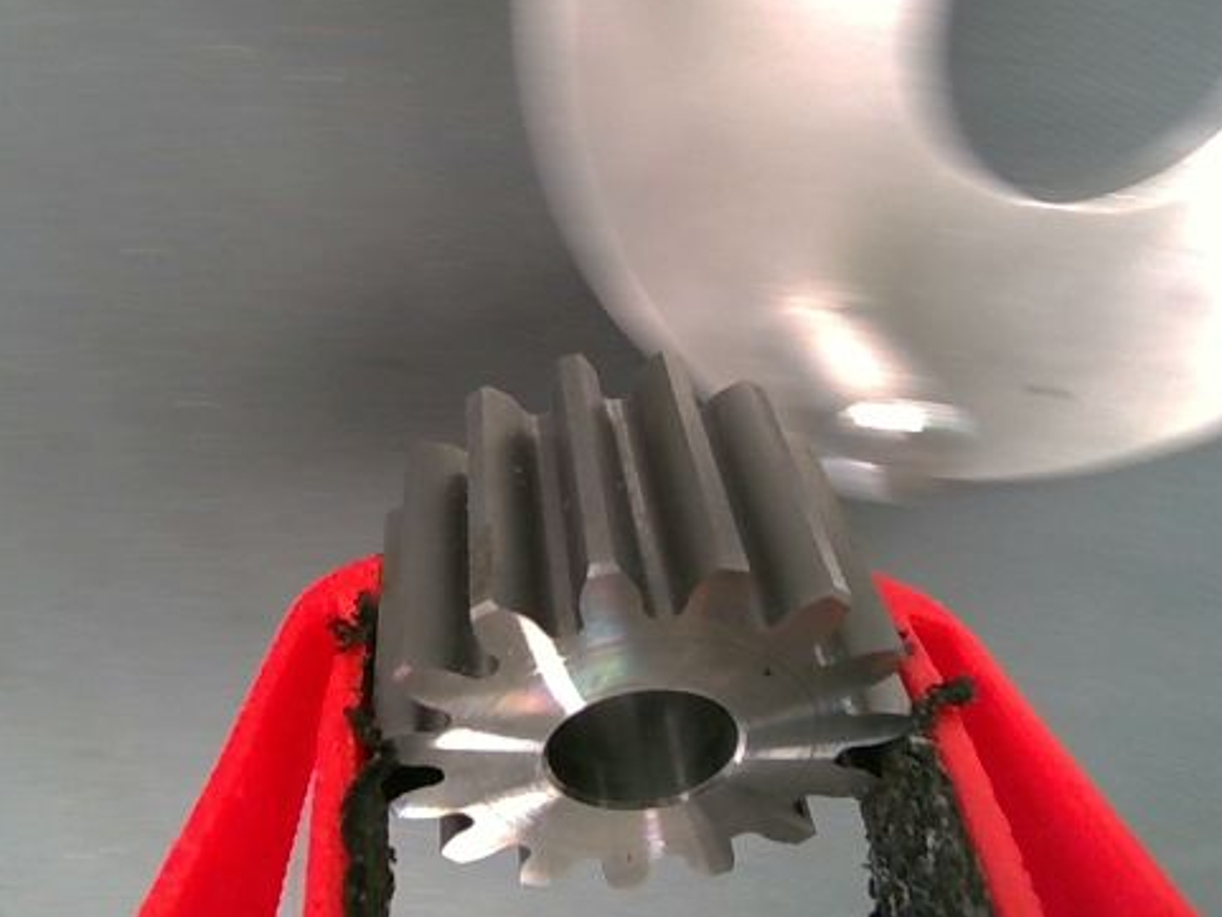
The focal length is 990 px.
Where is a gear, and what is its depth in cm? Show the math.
Position in the image: (638, 654)
Opposite edges: (382, 622), (887, 622)
Apparent span = 887 - 382 = 505 px
Physical span ≈ 3.8 cm
Depth = focal length × physical span / apparent span = 990 × 3.8 / 505 = 7.4 cm
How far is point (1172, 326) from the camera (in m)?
0.13
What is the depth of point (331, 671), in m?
0.08
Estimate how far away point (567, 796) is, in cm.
8.0
